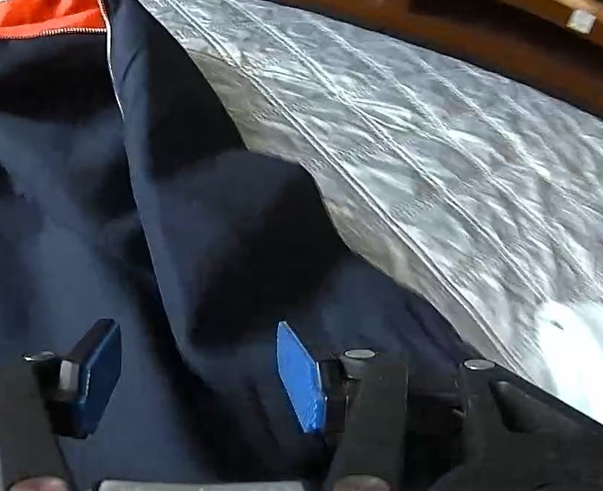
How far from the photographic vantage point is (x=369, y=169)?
11.53 inches

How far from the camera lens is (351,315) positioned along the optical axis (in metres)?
0.19

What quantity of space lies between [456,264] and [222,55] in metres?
0.19

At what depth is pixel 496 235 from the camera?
0.942 ft

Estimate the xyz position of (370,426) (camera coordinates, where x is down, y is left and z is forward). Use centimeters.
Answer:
(2.6, -1.0, 7.6)

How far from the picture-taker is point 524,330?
246 mm

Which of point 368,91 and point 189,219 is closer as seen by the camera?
point 189,219

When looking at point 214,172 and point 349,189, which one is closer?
point 214,172

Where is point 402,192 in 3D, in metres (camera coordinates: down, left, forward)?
(-0.027, -0.054, 0.288)

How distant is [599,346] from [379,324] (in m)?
0.11

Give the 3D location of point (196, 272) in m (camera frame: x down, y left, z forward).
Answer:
(0.008, 0.030, 0.156)

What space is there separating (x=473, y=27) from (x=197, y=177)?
759 millimetres

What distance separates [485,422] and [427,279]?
180 mm

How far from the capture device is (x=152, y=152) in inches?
6.80

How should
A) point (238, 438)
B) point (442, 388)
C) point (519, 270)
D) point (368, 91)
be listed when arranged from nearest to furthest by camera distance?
1. point (442, 388)
2. point (238, 438)
3. point (519, 270)
4. point (368, 91)

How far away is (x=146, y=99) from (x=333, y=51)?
8.54 inches

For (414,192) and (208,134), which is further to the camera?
(414,192)

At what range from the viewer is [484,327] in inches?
9.46

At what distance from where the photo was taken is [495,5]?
0.88 meters

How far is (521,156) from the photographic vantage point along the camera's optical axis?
1.147ft

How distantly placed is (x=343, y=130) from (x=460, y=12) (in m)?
0.65

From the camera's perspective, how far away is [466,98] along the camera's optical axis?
378 mm

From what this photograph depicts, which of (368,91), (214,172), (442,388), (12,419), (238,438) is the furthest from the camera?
(368,91)
